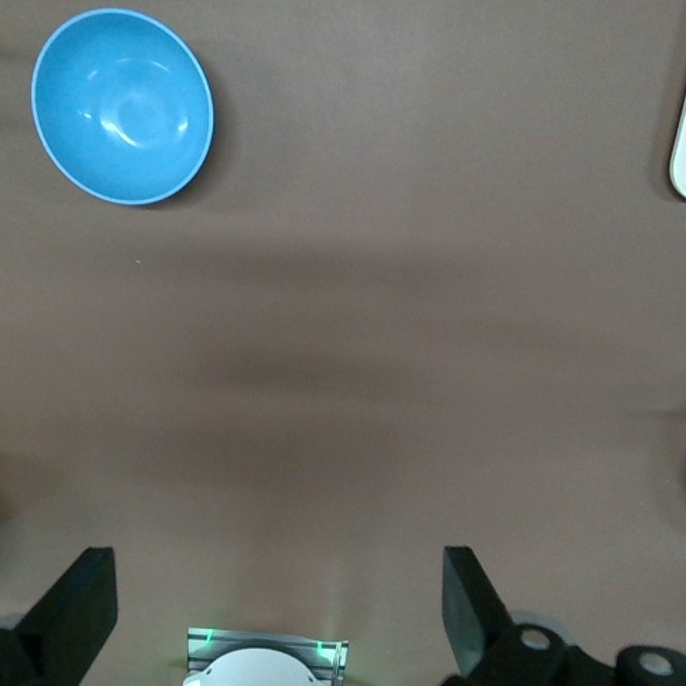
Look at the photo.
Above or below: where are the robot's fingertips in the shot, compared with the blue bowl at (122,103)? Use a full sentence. The robot's fingertips appear below the blue bowl at (122,103) in the shot.
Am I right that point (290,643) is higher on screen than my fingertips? No.
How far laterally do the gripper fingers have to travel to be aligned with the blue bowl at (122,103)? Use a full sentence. With respect to the gripper tips, the lateral displacement of the blue bowl at (122,103) is 14.6 centimeters to the left.
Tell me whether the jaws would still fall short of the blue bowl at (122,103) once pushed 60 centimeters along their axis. no
